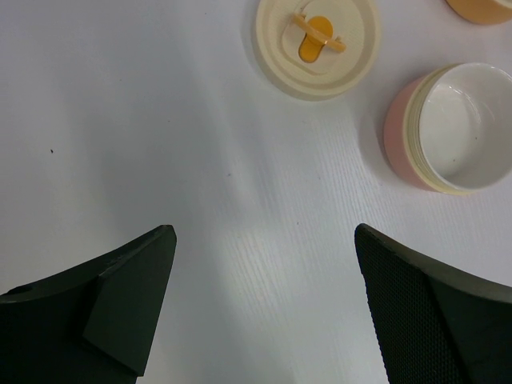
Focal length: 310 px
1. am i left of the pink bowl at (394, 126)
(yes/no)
yes
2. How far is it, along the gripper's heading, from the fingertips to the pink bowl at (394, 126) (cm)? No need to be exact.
Still 15 cm.
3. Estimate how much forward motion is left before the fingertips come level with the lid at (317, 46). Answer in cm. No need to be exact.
Close to 19 cm.
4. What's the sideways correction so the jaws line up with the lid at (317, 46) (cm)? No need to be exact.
Roughly 5 cm to the right.
